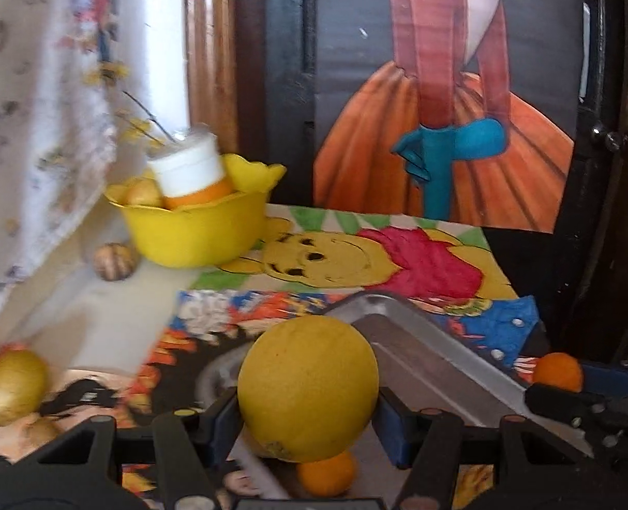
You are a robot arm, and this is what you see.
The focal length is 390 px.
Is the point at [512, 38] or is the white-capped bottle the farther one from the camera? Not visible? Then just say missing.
point at [512, 38]
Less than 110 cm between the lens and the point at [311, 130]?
yes
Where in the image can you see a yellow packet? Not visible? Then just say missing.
missing
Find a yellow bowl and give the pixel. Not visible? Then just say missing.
[196, 233]
